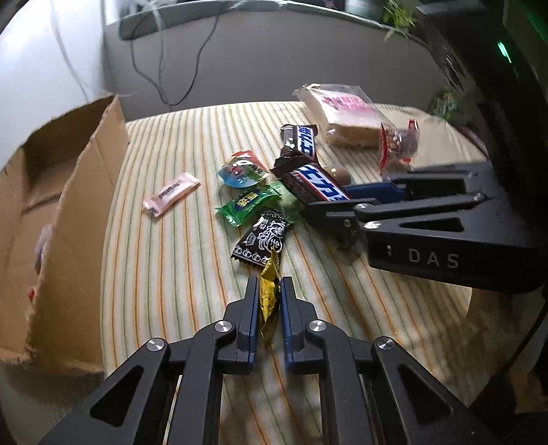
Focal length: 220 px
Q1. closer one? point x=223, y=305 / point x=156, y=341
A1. Point x=156, y=341

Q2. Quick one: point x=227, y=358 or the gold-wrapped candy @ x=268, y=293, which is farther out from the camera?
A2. The gold-wrapped candy @ x=268, y=293

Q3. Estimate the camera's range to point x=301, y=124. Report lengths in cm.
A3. 25.2 cm

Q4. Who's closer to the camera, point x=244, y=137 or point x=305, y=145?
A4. Point x=305, y=145

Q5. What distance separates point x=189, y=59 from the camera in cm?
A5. 43.1 cm

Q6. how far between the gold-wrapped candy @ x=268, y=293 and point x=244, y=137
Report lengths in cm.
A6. 17.3 cm

